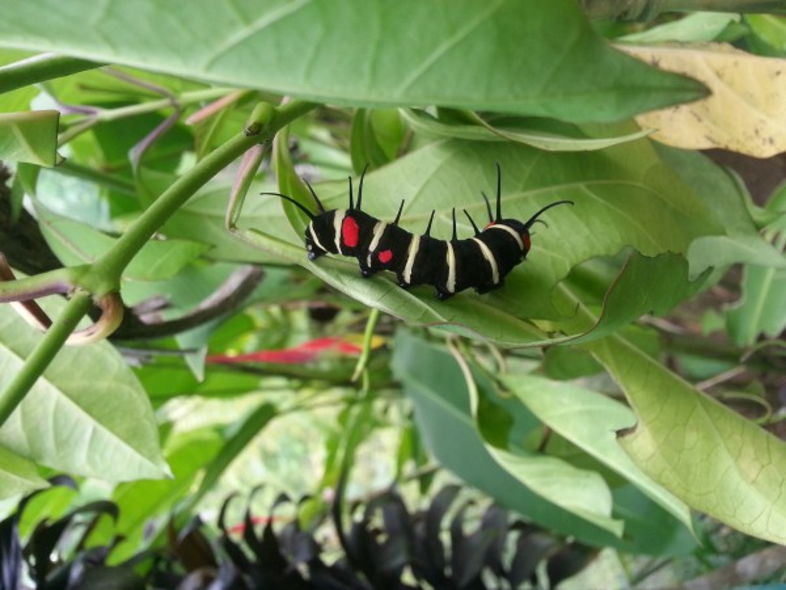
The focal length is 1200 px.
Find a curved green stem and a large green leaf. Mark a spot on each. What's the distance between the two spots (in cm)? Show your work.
Curved green stem: at (182, 193), depth ≈ 15.6 cm
Large green leaf: at (531, 184), depth ≈ 19.0 cm
Offset in the image plane ≈ 4.9 cm
Depth offset = 19.0 - 15.6 = 3.4 cm
Straight-line distance = sqrt(offset in the image plane^2 + depth offset^2) = sqrt(4.9^2 + 3.4^2) = 6.0 cm
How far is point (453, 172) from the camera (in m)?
0.19
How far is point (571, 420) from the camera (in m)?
0.21
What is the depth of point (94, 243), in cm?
21.0
